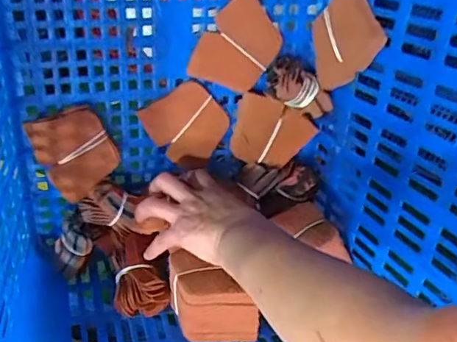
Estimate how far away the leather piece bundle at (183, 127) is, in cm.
59.0
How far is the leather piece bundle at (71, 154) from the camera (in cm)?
55.8
